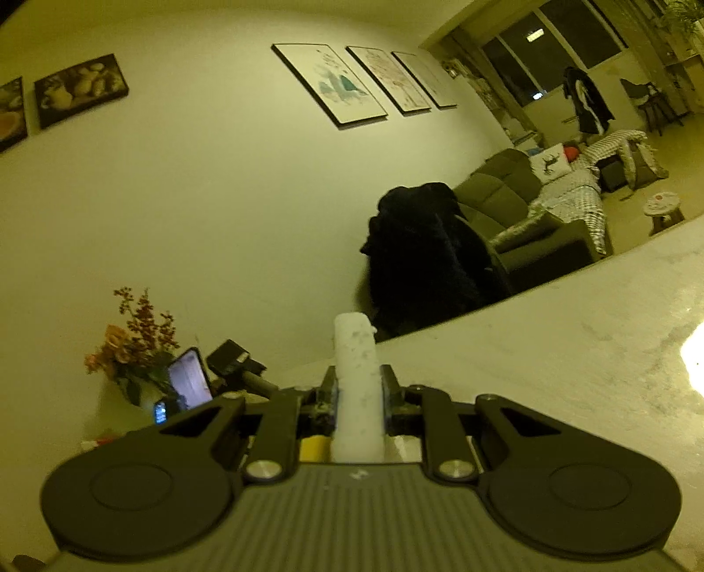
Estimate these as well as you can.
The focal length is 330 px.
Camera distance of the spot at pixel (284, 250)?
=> approx. 107.0 centimeters
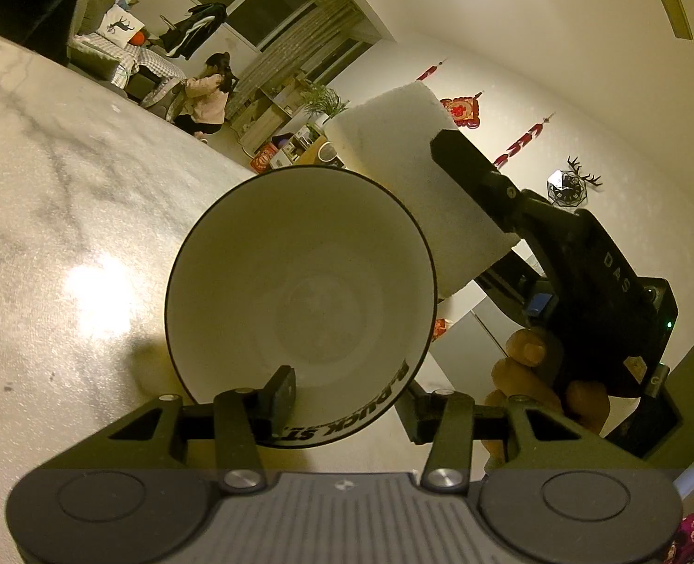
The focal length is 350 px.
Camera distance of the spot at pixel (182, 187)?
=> approx. 28.1 centimeters
